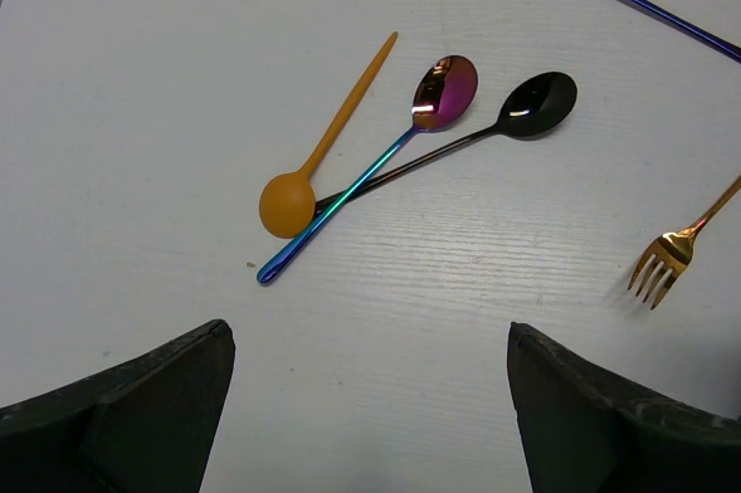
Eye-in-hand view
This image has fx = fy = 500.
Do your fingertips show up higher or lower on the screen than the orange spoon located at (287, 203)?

lower

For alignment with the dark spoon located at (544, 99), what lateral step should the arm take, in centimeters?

right 10.9 cm

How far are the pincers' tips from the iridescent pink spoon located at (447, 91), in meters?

0.238 m

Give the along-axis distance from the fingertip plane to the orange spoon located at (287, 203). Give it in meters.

0.173 m

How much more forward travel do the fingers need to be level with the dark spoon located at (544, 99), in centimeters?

21.8 cm

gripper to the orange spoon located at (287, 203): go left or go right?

left

